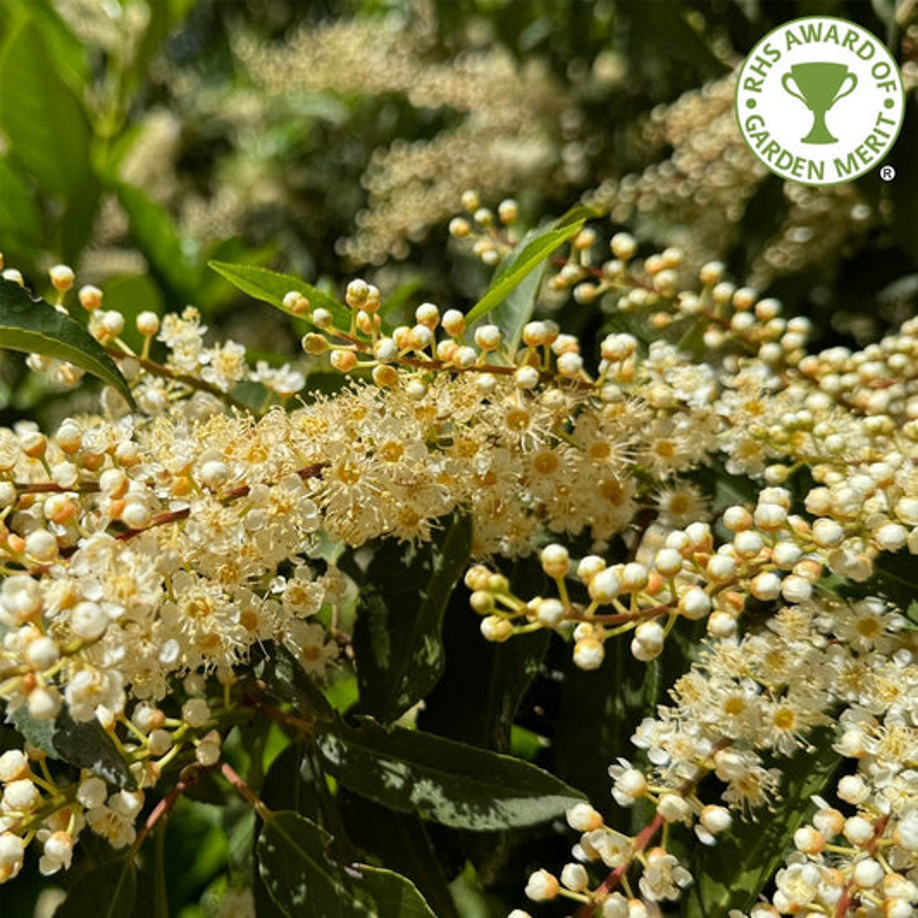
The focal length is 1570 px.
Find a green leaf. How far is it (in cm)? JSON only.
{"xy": [441, 777], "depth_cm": 32.3}
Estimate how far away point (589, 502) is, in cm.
33.9
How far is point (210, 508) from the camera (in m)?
0.306
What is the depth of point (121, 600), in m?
0.290
